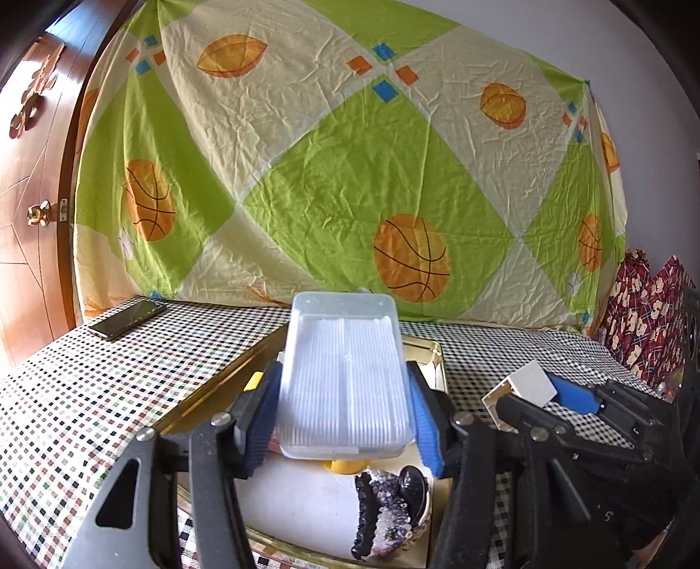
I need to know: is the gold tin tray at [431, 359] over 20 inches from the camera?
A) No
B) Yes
A) No
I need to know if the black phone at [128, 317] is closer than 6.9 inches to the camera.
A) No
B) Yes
A) No
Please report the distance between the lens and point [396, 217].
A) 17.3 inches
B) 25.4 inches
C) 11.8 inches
A) 17.3 inches
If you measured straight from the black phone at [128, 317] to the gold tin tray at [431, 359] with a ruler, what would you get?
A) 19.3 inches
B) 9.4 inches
A) 19.3 inches
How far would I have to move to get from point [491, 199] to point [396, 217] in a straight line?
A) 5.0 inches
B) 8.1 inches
B) 8.1 inches
